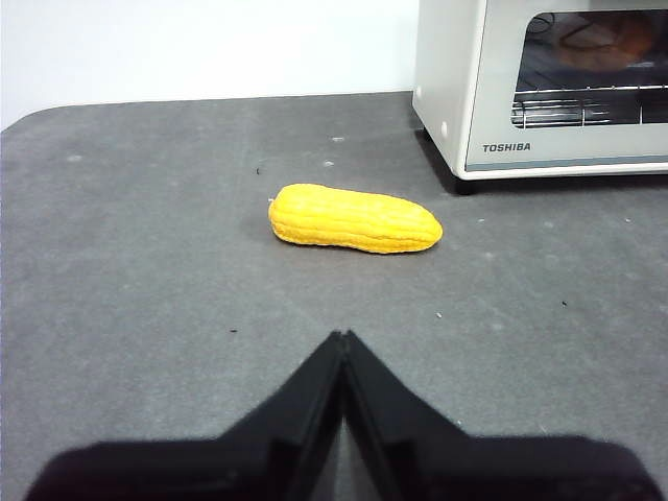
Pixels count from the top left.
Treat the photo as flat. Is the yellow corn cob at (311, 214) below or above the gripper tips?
above

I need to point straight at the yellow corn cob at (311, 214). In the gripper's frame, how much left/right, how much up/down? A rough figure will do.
left by 2 cm, down by 3 cm

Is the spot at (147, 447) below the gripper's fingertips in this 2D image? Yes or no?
yes

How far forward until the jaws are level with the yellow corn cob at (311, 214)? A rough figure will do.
24 cm

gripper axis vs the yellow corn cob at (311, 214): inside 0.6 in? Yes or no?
no

